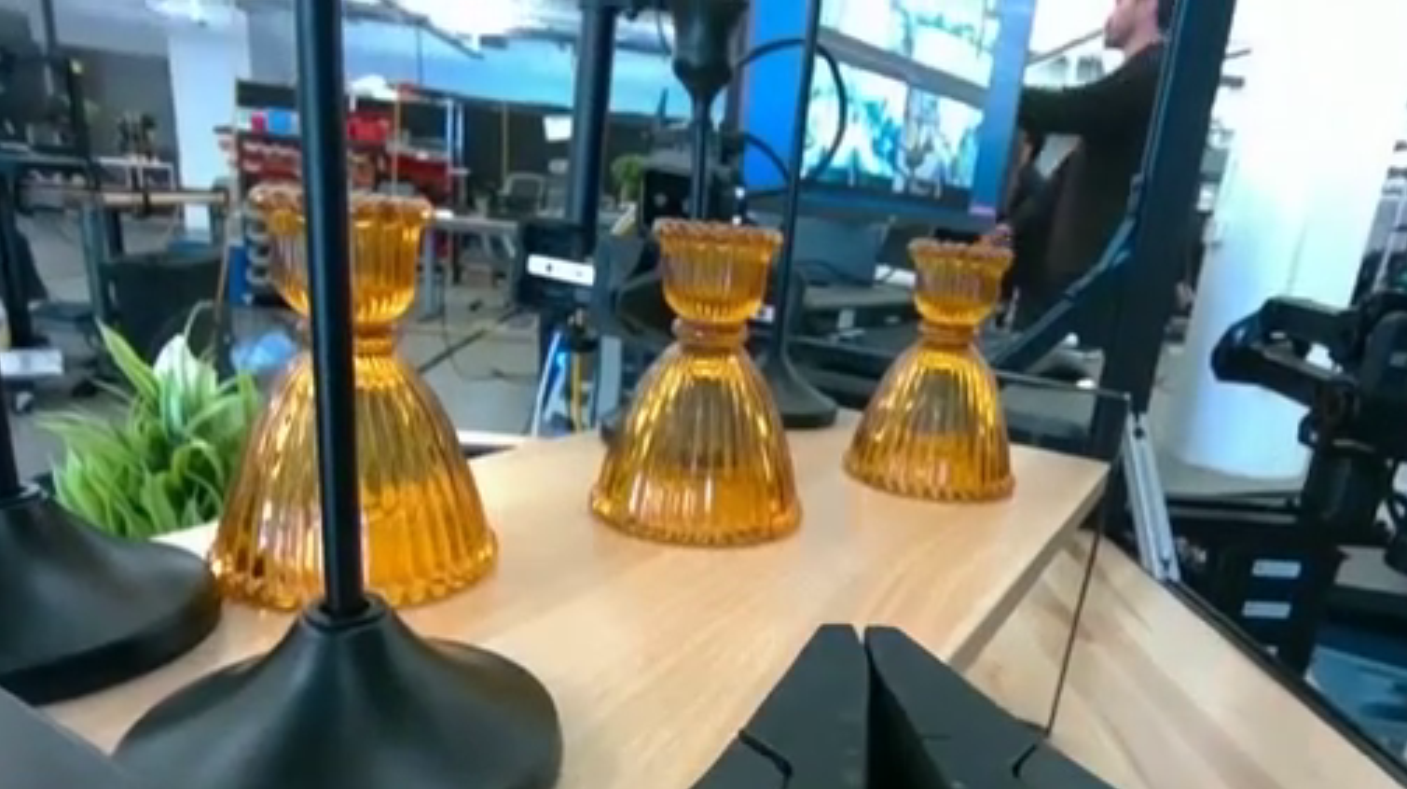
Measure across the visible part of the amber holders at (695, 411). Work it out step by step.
Physical size ≈ 9.8 cm
Edge pixels: (695, 219), (695, 544)
Size in the image = 544 - 219 = 325 px
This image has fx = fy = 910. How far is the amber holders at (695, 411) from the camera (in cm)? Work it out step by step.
Depth = focal length · physical size / size in the image = 910 · 9.8 / 325 = 27.4 cm
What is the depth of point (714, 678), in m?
0.202
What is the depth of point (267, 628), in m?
0.201
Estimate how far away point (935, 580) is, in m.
0.268
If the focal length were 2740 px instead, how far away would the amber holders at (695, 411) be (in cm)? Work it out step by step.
Depth = focal length · physical size / size in the image = 2740 · 9.8 / 325 = 82.6 cm
